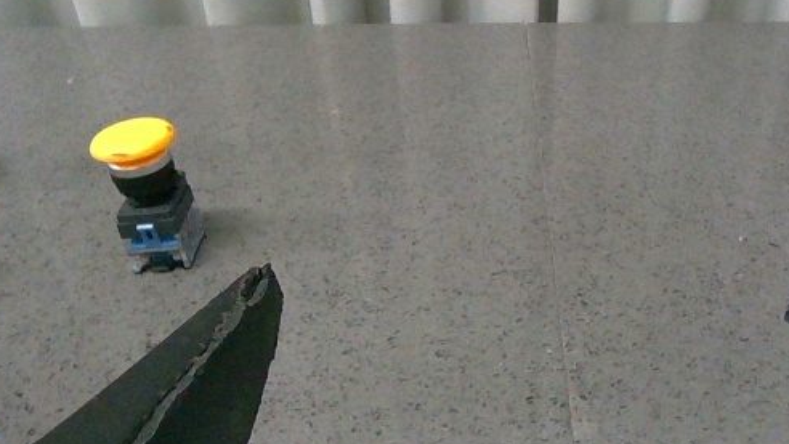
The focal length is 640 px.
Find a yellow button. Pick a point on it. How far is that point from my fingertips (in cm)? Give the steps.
Where the fingertips would meet: pixel (517, 282), depth ≈ 10.0 cm
Yellow button: pixel (133, 143), depth ≈ 30.9 cm
Forward = object depth − fingertip depth = 30.9 − 10.0 = 20.9 cm
Right of the fingertips ≈ -17.0 cm
Down from the fingertips ≈ -2.0 cm
Total distance = √(forward² + right² + down²) = √(20.9² + (-17.0)² + (-2.0)²) = 27.0 cm
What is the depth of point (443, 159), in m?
0.433
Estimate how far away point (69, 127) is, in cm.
48.4
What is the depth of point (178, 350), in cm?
7.6
